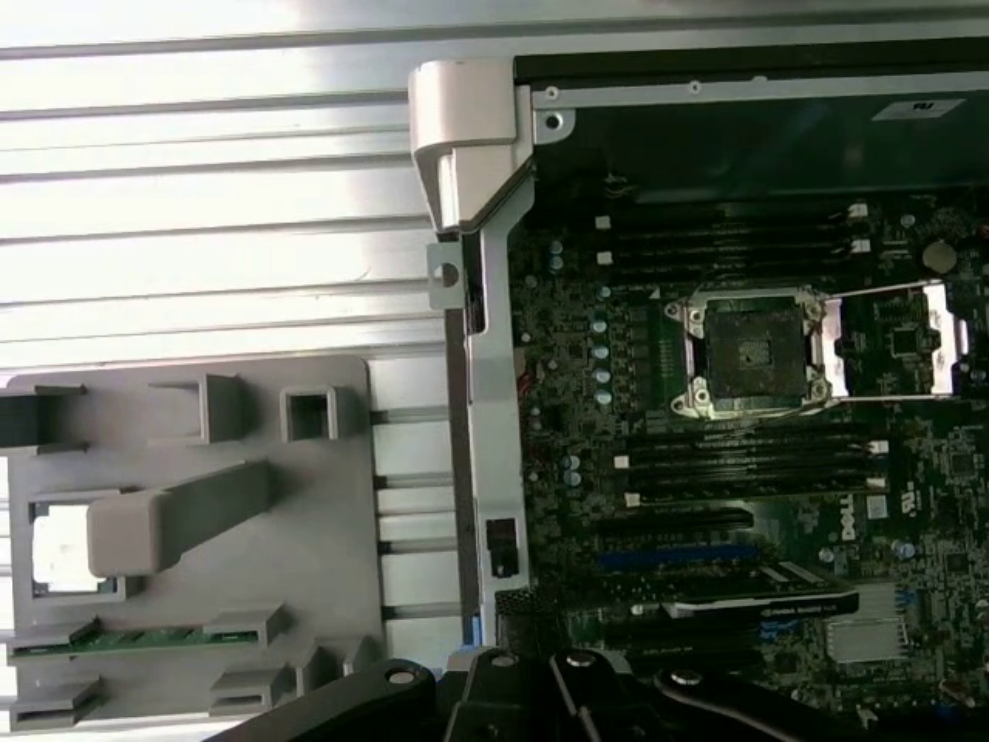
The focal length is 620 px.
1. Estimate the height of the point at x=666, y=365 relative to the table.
It's 2.1 cm up.
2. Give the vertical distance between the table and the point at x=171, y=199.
It's 0.0 cm up.
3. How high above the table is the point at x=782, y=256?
Its height is 2.2 cm.
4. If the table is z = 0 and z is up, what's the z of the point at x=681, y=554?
Its height is 2.5 cm.
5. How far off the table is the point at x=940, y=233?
Its height is 1.9 cm.
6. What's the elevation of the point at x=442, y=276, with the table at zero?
Its height is 15.3 cm.
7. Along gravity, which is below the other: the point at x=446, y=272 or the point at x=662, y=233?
It's the point at x=662, y=233.
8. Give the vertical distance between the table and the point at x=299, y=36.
It's 0.0 cm up.
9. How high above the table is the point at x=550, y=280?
Its height is 2.0 cm.
